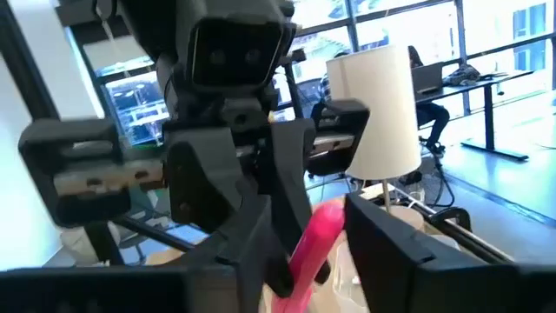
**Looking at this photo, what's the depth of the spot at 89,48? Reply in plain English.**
The camera sees the spot at 89,48 at a depth of 3.319 meters.

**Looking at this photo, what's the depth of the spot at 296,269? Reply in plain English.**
The camera sees the spot at 296,269 at a depth of 0.110 meters.

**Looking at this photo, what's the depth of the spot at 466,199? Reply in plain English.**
The camera sees the spot at 466,199 at a depth of 2.333 meters.

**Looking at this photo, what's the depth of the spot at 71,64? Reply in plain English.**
The camera sees the spot at 71,64 at a depth of 3.142 meters.

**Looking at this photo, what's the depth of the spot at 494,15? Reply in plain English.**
The camera sees the spot at 494,15 at a depth of 3.569 meters.

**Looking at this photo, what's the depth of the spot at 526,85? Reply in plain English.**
The camera sees the spot at 526,85 at a depth of 3.705 meters.

